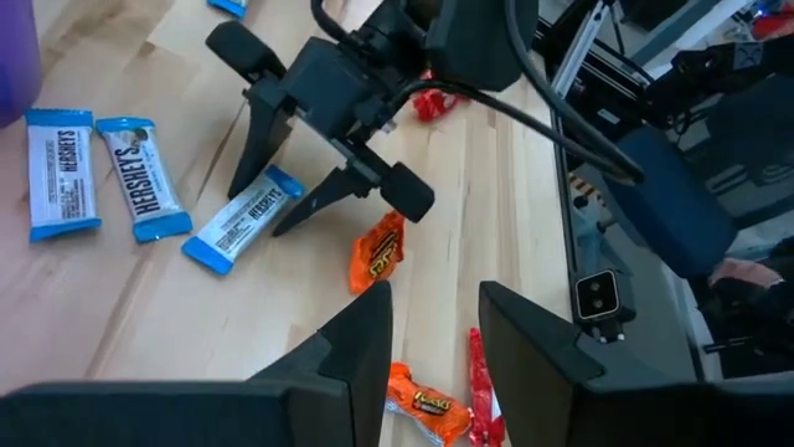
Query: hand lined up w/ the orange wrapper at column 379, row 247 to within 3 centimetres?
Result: Nope.
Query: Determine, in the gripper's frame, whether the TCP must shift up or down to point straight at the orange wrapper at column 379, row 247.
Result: Down.
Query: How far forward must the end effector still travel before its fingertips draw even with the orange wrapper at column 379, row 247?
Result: Around 18.9 centimetres.
